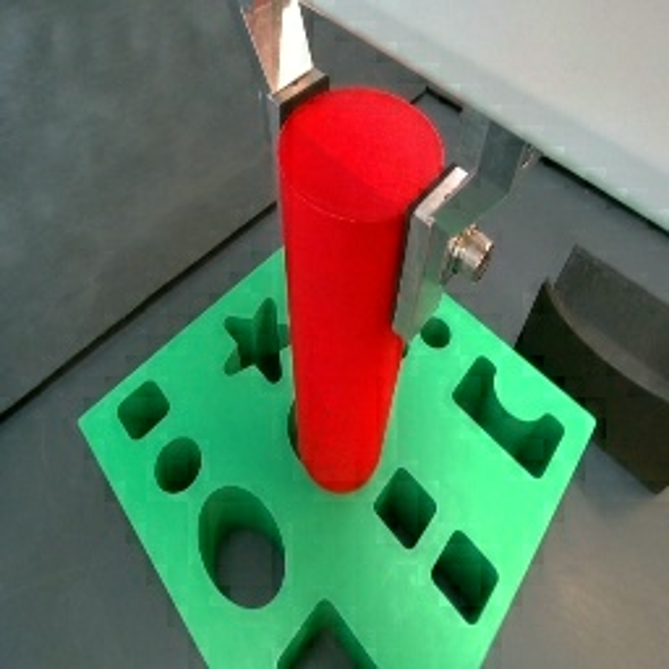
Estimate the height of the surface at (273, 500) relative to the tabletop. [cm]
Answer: 5.0
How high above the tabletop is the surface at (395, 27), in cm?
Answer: 23.7
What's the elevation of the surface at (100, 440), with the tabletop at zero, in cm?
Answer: 5.0
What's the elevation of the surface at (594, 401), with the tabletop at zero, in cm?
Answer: 2.7
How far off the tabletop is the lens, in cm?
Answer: 27.0
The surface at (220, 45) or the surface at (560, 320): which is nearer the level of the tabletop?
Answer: surface at (560, 320)
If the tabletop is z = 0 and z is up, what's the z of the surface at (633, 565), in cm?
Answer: 0.0
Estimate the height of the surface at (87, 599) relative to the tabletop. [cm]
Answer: 0.0
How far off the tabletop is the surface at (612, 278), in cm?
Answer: 3.4
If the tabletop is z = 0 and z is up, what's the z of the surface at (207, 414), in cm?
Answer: 4.9
